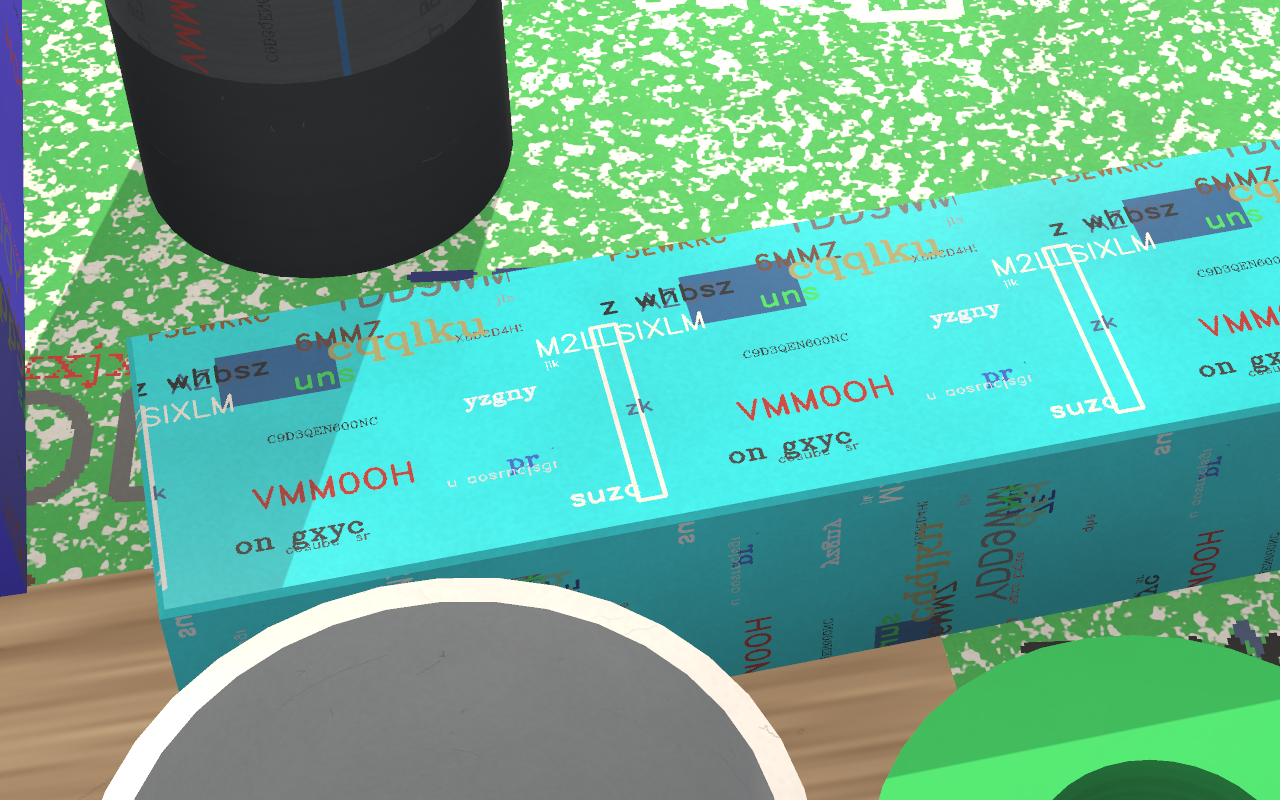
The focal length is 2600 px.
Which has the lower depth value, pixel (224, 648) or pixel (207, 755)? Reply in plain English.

Pretty sure it's pixel (207, 755).

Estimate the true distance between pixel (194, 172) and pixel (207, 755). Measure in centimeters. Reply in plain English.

They're about 15.5cm apart.

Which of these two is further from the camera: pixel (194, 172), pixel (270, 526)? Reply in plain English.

Looks like pixel (194, 172).

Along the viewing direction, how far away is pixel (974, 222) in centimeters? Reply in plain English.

It's 35.6cm away.

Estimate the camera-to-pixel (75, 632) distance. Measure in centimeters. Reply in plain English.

Depth: 35.9cm.

